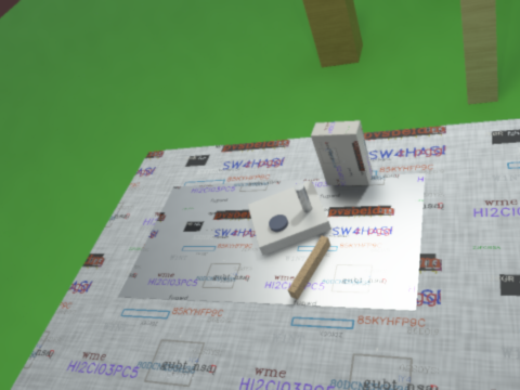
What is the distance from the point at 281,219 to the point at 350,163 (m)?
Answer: about 0.13 metres
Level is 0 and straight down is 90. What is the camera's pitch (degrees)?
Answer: about 40 degrees
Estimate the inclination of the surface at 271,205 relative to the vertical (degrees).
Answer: about 90 degrees
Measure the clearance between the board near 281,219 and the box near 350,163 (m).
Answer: about 0.02 metres
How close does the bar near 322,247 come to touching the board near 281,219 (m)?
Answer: about 0.02 metres
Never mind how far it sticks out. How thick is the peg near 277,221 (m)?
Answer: about 0.03 metres
